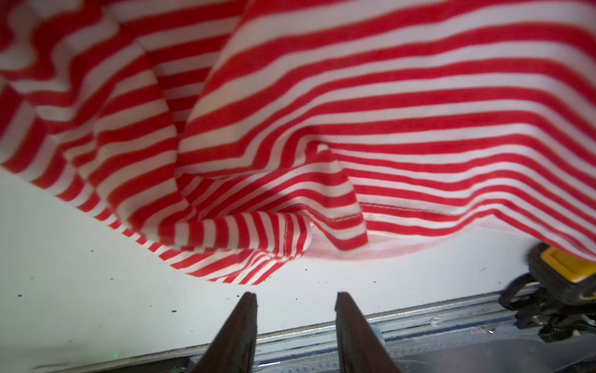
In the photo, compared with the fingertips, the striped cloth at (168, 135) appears higher.
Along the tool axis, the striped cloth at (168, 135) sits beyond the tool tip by 2.1 centimeters.
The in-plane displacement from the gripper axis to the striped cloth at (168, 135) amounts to 5.0 centimeters to the left and 6.7 centimeters up.
